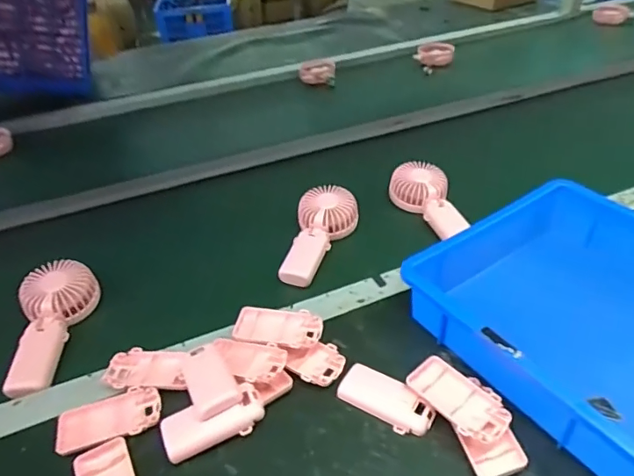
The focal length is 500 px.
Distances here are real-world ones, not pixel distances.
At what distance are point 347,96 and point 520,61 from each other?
0.534 m

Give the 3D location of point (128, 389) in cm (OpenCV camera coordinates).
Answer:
(-18.9, 15.2, 49.8)

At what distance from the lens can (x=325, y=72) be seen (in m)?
1.173

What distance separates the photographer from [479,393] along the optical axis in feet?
1.551

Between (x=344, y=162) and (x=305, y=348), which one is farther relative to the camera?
(x=344, y=162)

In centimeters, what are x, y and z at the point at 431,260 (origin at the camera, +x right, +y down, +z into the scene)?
(13.0, 2.5, 56.5)

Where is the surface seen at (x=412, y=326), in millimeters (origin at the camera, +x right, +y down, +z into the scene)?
(115, 107, 602)

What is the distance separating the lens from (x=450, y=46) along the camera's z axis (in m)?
1.232

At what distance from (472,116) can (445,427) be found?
732 millimetres

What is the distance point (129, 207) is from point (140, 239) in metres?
0.049

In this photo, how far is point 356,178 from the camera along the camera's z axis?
3.158 ft

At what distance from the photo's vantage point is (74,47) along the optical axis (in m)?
1.143

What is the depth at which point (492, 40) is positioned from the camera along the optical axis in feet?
4.235

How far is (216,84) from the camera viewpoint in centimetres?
123.0

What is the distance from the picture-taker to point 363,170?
38.00 inches

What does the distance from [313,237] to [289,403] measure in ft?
0.819

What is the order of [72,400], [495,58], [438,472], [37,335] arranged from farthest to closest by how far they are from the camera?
[495,58] > [37,335] > [72,400] > [438,472]

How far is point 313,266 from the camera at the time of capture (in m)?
0.658

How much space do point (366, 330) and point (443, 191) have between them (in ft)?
0.914

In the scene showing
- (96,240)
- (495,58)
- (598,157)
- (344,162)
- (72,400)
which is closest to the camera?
(72,400)

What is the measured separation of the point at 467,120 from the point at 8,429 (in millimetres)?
925

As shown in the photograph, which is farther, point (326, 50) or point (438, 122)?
point (326, 50)

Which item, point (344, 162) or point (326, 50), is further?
point (326, 50)
